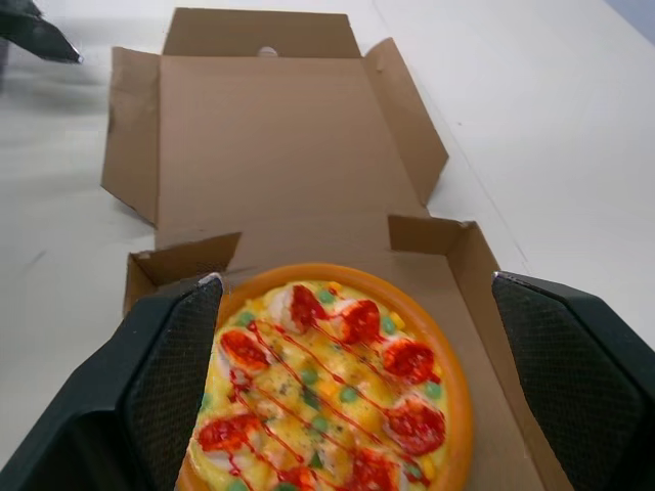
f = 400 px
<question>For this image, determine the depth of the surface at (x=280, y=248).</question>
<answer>28.9 centimetres.</answer>
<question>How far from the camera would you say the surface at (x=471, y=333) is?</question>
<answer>27.4 centimetres.</answer>
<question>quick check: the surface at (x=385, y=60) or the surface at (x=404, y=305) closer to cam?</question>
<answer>The surface at (x=404, y=305).</answer>
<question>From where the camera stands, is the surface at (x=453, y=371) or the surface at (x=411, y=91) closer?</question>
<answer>The surface at (x=453, y=371).</answer>
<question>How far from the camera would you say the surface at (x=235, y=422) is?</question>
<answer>20.3 centimetres.</answer>
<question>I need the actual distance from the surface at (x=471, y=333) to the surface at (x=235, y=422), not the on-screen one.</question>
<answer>16.4 centimetres.</answer>
